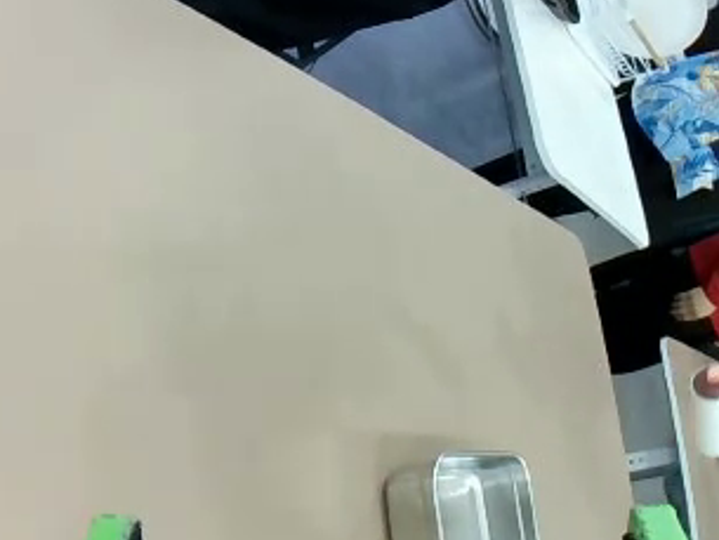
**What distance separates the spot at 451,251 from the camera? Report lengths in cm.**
Around 90.6 centimetres

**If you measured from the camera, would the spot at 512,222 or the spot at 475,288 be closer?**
The spot at 475,288

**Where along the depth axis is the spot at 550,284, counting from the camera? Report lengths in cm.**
Around 113.8 centimetres

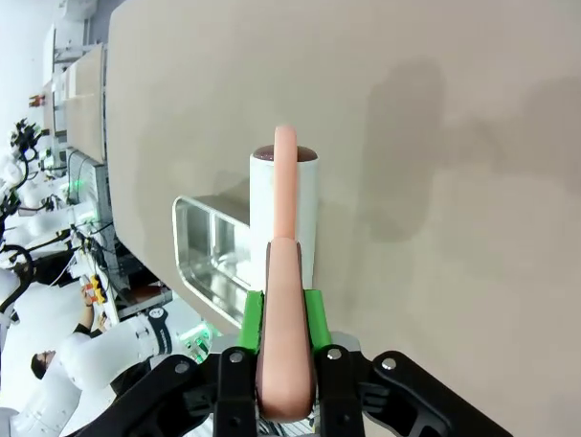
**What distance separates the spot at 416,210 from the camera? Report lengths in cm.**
Around 26.3 centimetres

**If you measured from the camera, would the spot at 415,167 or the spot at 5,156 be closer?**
The spot at 415,167

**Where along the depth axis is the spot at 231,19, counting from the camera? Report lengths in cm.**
Around 37.1 centimetres

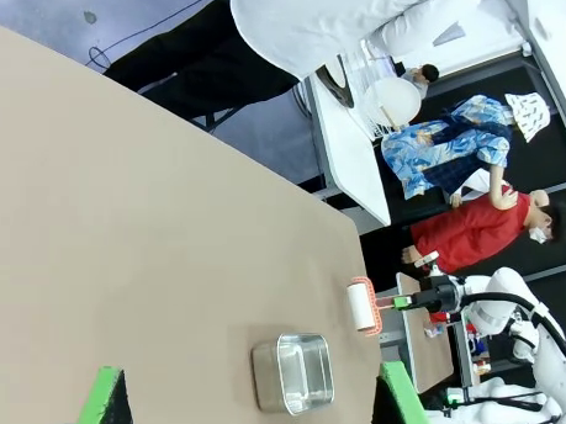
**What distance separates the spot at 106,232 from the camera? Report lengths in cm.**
Around 48.6 centimetres

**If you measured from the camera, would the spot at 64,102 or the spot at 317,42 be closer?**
The spot at 64,102

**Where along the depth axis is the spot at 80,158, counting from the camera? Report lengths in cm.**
Around 48.5 centimetres

